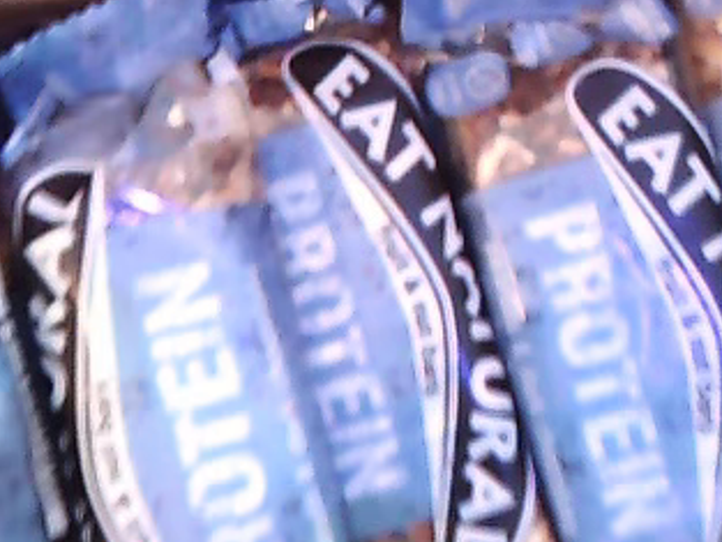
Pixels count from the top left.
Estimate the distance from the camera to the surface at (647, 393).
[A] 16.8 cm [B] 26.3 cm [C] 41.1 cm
[A] 16.8 cm

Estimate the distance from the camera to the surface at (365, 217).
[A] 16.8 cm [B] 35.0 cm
[A] 16.8 cm

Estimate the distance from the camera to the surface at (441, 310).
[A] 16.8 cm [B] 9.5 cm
[A] 16.8 cm

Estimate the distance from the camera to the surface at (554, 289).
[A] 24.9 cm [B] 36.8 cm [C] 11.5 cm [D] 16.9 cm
[D] 16.9 cm

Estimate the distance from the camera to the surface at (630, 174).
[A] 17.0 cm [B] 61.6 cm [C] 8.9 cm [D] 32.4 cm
[A] 17.0 cm

